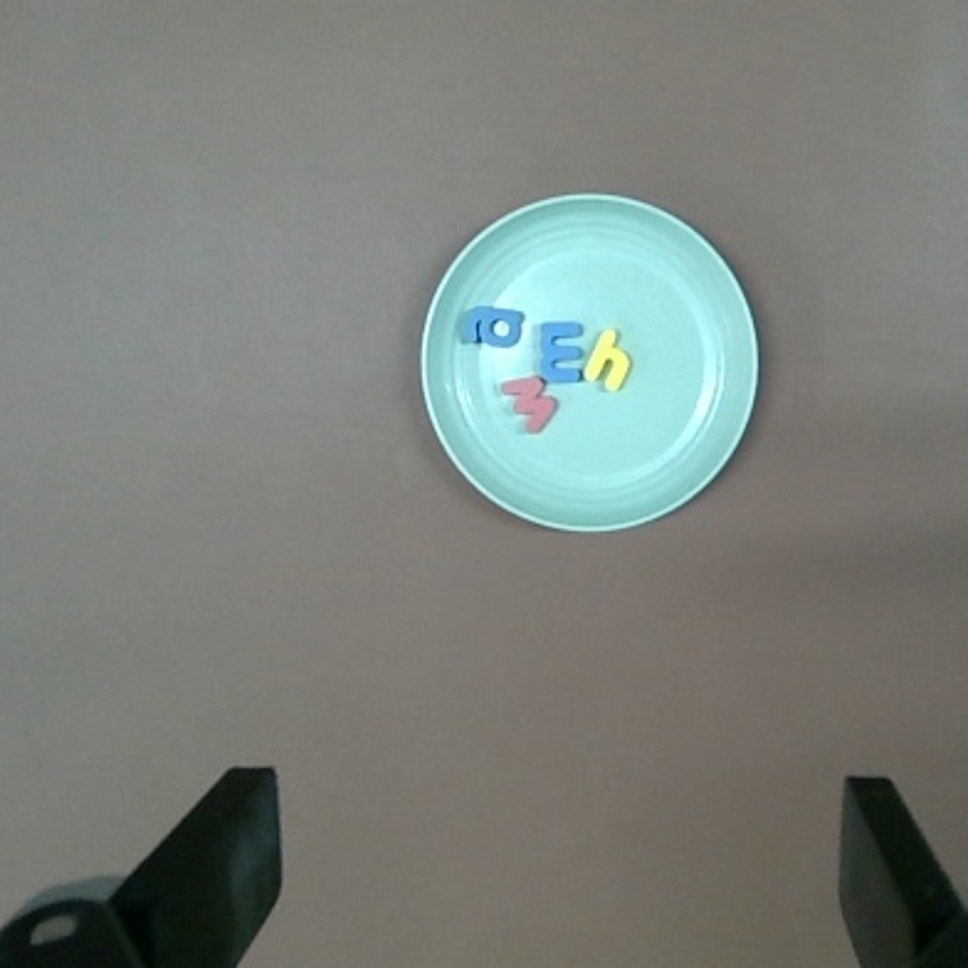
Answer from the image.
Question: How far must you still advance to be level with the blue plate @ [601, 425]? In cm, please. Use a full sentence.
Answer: The approach-axis offset between the TCP and the blue plate @ [601, 425] is 43.2 cm.

